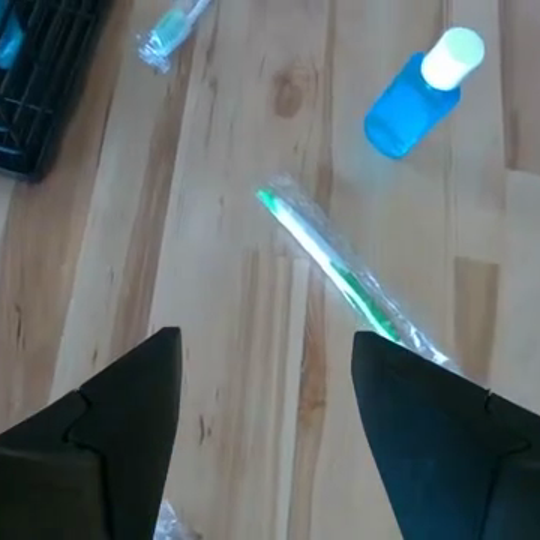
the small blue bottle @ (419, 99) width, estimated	0.035 meters
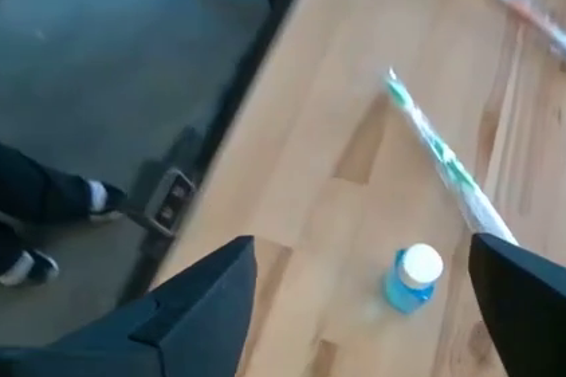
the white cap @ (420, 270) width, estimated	0.023 meters
